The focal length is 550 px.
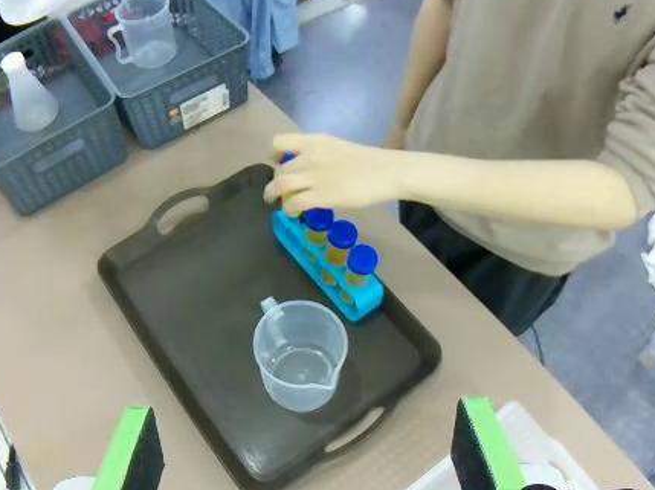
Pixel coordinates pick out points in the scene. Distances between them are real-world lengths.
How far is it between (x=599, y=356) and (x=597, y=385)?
3.91 inches

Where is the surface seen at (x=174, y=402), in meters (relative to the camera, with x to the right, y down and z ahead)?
(-0.183, 0.190, 0.633)

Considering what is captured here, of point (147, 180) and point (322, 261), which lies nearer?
point (322, 261)

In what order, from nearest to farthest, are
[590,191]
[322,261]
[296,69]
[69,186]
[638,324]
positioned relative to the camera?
[590,191] < [322,261] < [69,186] < [638,324] < [296,69]

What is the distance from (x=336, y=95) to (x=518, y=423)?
187.3 cm

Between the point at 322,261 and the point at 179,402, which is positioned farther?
the point at 322,261

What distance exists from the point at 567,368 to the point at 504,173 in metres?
1.291

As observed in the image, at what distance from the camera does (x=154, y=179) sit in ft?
2.664

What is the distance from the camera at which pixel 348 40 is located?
245.3cm

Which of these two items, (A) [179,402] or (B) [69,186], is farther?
(B) [69,186]

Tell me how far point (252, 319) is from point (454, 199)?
30.0cm

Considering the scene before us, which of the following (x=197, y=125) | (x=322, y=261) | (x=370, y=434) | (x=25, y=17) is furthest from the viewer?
(x=197, y=125)

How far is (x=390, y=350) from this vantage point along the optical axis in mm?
669

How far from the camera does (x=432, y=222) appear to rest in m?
0.870

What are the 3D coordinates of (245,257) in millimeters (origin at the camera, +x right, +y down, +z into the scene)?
(-110, 16, 737)

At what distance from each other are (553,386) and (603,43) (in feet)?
1.354

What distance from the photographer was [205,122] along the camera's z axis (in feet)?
2.879

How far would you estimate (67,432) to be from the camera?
0.603 metres

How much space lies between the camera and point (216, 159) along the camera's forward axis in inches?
32.91

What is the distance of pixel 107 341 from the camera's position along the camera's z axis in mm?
670

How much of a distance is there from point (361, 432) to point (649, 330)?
1515 mm

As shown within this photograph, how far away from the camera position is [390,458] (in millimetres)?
601

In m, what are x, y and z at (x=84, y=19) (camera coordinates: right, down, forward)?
(-0.435, -0.414, 0.883)
